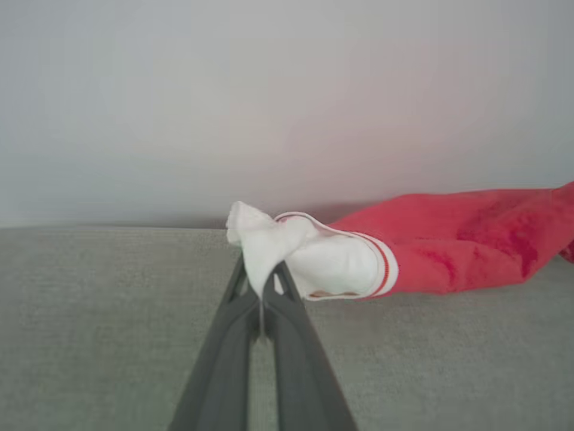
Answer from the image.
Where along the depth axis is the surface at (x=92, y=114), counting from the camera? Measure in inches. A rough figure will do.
~12 inches.
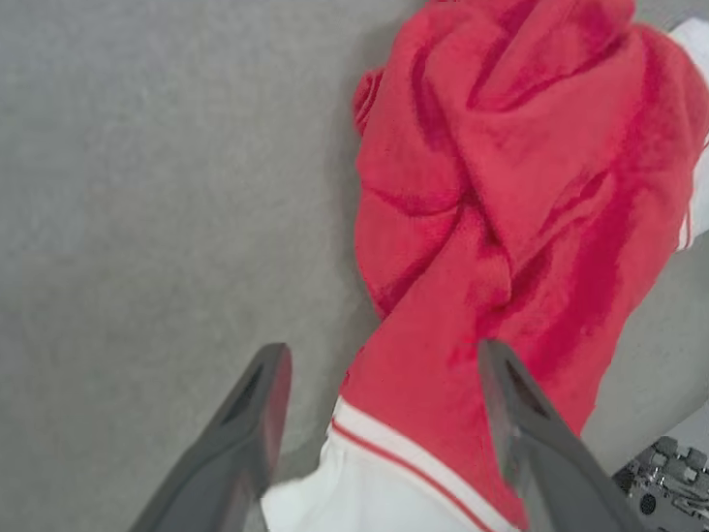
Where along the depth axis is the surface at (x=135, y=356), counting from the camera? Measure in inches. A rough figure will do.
~9 inches.
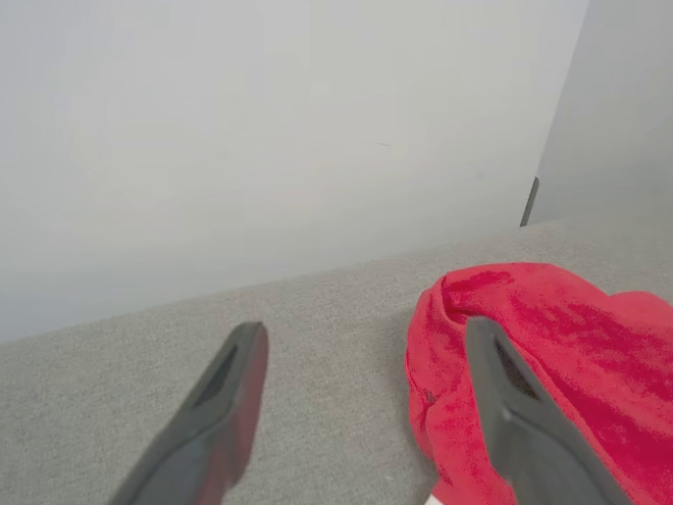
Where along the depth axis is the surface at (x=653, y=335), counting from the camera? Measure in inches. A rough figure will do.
~10 inches.
